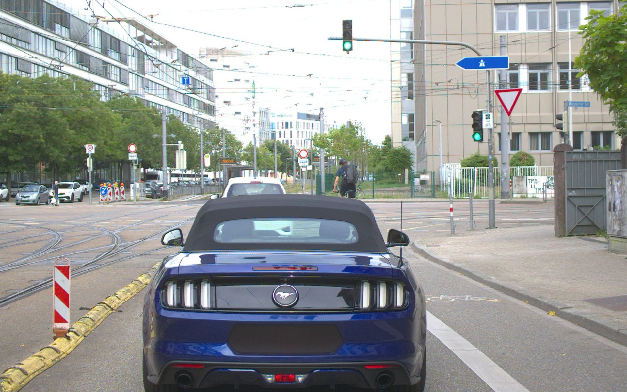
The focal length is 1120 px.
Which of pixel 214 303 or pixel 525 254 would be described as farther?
pixel 525 254

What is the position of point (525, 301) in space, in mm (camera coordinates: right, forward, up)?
(2716, 14177, -1380)

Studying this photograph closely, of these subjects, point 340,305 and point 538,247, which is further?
point 538,247

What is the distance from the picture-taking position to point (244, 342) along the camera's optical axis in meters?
6.52

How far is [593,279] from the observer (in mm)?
15372

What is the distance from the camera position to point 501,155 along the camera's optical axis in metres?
74.3

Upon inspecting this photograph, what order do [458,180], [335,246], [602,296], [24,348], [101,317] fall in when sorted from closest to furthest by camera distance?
[335,246], [24,348], [101,317], [602,296], [458,180]

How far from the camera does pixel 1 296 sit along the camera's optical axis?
14303 mm

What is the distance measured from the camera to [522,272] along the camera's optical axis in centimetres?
1726

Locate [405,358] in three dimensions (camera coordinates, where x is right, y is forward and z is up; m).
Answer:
(0.56, 6.61, -0.98)

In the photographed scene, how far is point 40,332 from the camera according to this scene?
11.0m

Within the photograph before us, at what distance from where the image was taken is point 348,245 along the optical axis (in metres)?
8.20

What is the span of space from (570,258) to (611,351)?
881 centimetres

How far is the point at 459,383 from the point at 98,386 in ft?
8.95

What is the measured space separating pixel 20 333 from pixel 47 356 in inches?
69.3

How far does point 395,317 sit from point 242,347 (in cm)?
93

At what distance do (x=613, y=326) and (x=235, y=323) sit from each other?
567cm

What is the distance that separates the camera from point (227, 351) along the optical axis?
654 centimetres

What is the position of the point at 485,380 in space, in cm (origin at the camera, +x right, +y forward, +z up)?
(134, 861, -144)

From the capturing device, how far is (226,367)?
21.4ft

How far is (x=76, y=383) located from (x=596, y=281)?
8.82 meters

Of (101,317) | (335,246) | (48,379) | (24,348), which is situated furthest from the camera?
(101,317)
